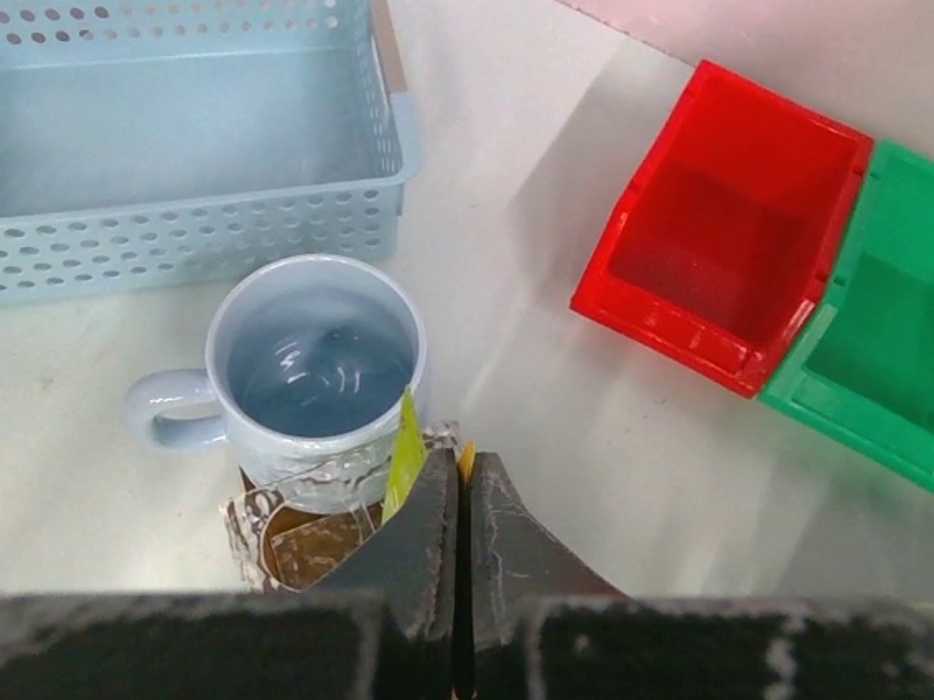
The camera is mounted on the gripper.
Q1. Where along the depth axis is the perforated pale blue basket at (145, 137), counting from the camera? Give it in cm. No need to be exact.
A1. 47

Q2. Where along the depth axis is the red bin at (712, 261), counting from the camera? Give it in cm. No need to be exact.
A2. 48

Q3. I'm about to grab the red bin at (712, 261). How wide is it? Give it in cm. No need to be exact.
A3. 12

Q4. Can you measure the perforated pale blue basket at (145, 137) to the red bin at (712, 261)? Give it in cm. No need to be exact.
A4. 39

